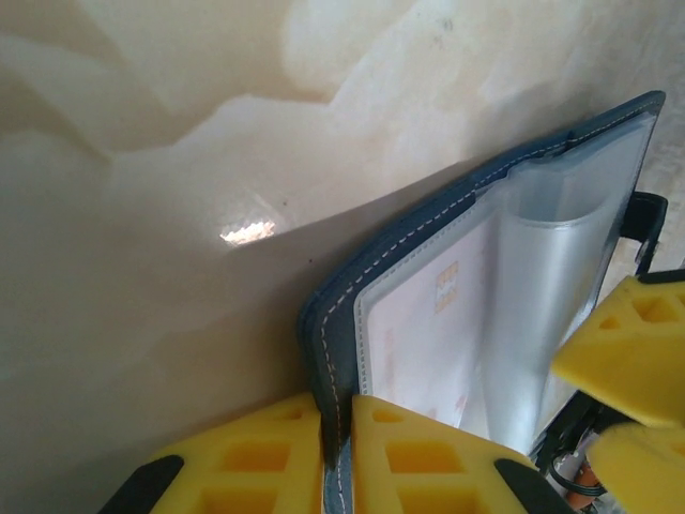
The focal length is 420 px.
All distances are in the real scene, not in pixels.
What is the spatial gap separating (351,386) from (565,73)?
104 mm

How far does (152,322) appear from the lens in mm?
62

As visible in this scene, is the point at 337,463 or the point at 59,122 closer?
the point at 59,122

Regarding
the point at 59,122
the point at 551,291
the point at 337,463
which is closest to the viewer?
the point at 59,122

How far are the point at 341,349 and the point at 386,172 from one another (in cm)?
3.6

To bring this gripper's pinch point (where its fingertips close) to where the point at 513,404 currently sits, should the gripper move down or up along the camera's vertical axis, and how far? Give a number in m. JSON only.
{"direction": "down", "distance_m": 0.018}

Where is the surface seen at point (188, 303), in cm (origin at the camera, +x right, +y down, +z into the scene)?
(-2.3, 0.7, 6.5)

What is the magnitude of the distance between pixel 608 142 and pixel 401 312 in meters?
0.087

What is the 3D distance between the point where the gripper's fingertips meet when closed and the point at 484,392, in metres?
0.083

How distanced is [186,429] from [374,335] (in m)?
0.040

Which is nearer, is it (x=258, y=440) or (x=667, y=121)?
(x=258, y=440)

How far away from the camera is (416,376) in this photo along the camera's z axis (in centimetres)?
10.9

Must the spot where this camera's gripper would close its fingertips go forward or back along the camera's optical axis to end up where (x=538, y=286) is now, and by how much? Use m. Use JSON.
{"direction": "forward", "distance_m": 0.024}

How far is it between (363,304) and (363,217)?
1.7cm

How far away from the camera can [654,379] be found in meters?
0.124

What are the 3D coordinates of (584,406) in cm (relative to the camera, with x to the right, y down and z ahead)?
(21.6, 12.6, 36.1)

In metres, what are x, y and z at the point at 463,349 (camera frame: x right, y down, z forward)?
(0.039, 0.027, 0.127)

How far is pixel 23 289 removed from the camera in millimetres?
49

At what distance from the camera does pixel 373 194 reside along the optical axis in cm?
8.3

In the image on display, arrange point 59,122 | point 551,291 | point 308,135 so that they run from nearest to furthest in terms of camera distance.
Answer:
point 59,122 < point 308,135 < point 551,291

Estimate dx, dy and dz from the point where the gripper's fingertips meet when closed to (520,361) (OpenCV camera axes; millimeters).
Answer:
(61, -1, 46)

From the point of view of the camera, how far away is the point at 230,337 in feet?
0.240

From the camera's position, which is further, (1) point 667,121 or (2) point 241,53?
(1) point 667,121

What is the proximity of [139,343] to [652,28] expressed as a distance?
189mm

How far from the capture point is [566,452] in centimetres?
36.6

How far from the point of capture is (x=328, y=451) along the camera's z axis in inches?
3.53

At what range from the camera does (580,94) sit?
0.424ft
